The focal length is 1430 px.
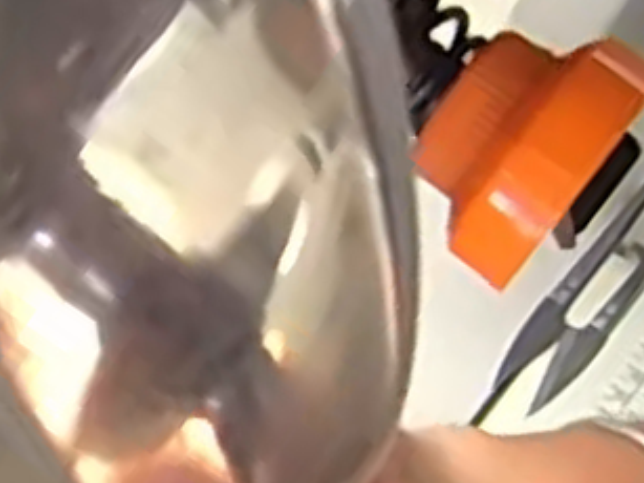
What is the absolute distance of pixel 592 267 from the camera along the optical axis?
20.76 inches

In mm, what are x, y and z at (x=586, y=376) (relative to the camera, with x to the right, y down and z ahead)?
(93, 48, 508)

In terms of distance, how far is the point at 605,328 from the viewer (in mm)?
517

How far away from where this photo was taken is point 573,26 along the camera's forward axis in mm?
437

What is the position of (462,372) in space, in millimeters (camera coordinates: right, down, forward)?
(49, 46, 503)

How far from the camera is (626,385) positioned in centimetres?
50.9

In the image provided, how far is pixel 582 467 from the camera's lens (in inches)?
14.24

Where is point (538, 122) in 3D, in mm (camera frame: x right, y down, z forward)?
(18, -10, 120)

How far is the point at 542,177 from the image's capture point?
4.72 inches

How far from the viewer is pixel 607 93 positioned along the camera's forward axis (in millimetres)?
121

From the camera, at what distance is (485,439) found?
1.149 ft

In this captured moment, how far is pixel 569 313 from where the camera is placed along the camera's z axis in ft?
1.71
